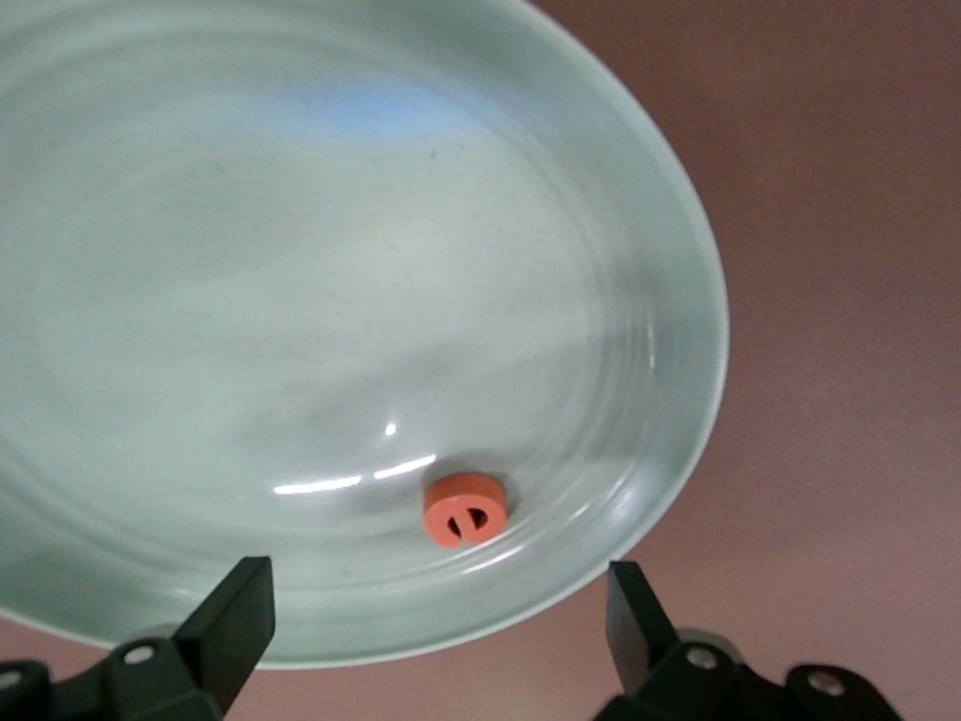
From the wrist camera's point of view, how high or low is the green plate at pixel (271, 197) relative to the gripper's aim in centimetres? Answer in JSON. Positive means up.
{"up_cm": 9.8}
Left/right offset of the green plate at pixel (271, 197) with respect to the end effector in centimetres? Answer in JSON. Use signs: + is right.
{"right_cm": -3.2}
